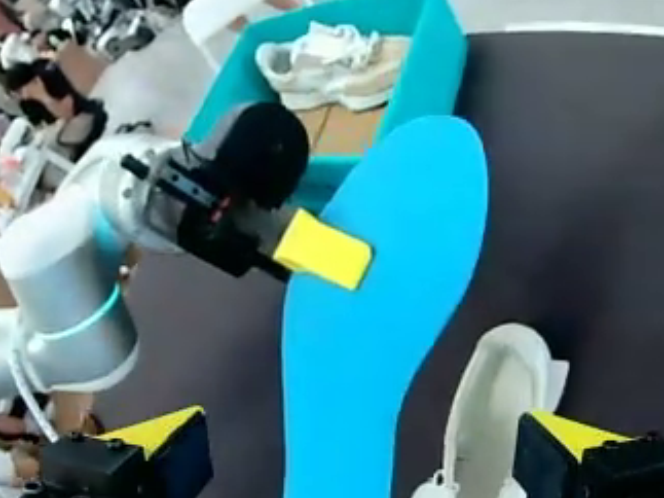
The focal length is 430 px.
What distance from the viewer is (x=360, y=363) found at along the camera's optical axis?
0.18m

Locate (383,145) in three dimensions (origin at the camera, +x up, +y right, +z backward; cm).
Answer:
(5.5, 2.7, -22.5)

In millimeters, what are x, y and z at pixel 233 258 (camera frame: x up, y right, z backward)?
(-6, -62, -266)

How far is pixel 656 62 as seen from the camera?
415mm

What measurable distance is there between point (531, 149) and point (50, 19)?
18.669 feet

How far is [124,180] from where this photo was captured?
0.30 metres

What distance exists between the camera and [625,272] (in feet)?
1.22

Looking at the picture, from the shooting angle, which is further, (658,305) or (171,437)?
(658,305)

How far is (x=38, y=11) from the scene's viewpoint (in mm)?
3759

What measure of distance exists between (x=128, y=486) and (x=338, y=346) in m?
0.13

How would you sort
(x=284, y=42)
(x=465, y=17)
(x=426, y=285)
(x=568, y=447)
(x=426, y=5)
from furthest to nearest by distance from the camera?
(x=465, y=17) > (x=284, y=42) > (x=426, y=5) > (x=426, y=285) > (x=568, y=447)

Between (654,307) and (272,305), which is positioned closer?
(654,307)

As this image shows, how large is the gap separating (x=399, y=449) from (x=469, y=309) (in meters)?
0.17

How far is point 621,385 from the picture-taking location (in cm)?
33.5

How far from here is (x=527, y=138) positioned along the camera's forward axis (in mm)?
487

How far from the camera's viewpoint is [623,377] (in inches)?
13.27

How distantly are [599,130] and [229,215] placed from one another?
1.462 ft

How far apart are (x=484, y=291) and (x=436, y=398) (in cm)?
12.7

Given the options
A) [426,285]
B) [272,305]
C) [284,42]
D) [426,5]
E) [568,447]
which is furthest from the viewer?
[284,42]

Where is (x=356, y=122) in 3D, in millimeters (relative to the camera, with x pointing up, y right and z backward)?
(194, 36, -643)

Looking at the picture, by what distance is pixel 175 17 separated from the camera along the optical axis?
3318 millimetres

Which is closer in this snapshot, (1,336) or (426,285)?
(426,285)

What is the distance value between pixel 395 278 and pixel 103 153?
1.046ft
